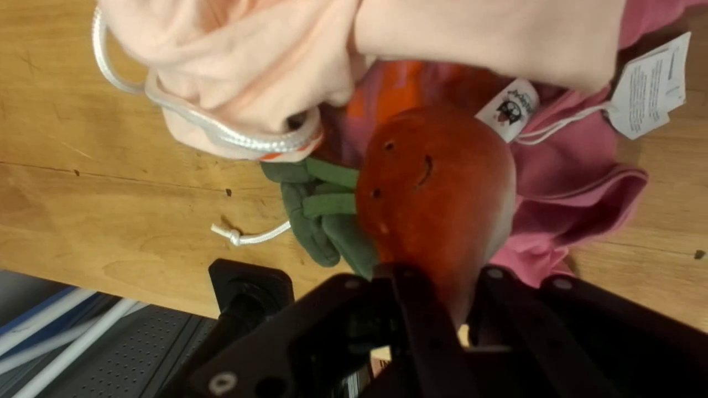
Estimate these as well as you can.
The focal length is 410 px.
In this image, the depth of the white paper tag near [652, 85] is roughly 18.1 cm.
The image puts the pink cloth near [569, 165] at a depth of 19.2 cm.
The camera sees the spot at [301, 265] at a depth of 32.4 cm.
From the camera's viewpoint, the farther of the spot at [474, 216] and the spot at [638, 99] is the spot at [638, 99].
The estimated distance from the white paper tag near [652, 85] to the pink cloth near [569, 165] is 4.8 cm.
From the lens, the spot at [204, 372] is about 8.5 cm away.
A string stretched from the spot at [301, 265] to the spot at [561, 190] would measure 20.1 cm.
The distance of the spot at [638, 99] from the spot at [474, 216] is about 12.1 cm.
